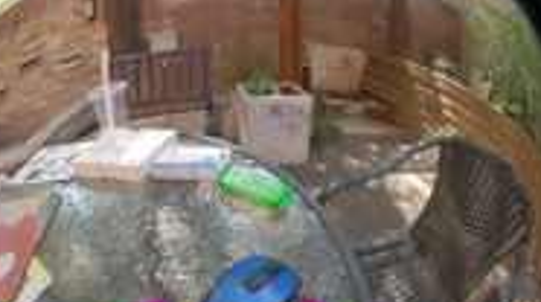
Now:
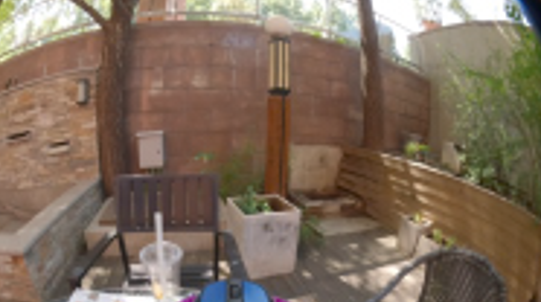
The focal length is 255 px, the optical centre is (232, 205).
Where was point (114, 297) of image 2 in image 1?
[68, 147]
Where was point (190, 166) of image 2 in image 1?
hidden
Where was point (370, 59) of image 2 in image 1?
out of view
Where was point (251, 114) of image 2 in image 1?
[269, 12]
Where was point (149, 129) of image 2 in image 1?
[162, 31]
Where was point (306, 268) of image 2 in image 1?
[321, 161]
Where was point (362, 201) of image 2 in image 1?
[386, 107]
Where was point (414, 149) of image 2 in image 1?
[441, 65]
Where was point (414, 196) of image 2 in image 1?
[440, 108]
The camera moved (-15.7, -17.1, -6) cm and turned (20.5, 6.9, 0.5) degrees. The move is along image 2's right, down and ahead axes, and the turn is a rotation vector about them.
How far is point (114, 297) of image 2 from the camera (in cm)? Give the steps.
Same point in image 1: (68, 147)
Lens distortion: too large to triangulate
Depth ≈ 50.8 cm
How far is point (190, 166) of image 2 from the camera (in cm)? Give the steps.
Same point in image 1: hidden, so can't triangulate
Depth ≈ 328.1 cm
